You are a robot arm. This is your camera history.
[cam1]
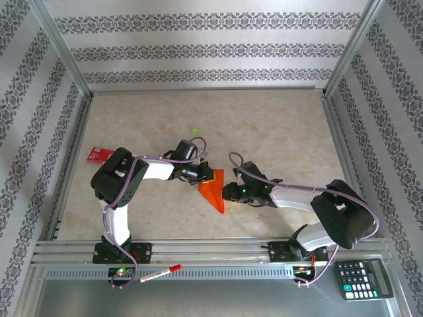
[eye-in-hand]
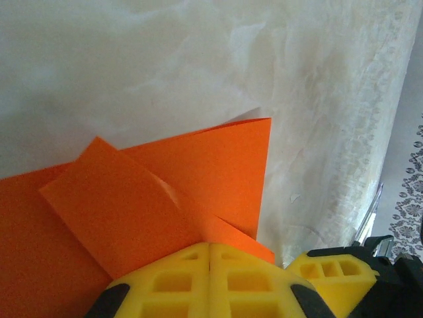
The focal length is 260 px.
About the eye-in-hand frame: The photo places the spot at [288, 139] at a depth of 13.2 centimeters.
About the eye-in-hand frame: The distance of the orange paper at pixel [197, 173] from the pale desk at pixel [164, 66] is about 3.2 centimeters.
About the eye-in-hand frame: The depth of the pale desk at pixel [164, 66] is 6.4 centimeters.
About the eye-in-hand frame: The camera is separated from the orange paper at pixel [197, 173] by 8.0 centimeters.
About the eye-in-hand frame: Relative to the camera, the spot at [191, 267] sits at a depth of 7.2 centimeters.
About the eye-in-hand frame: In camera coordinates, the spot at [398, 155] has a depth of 54.8 centimeters.
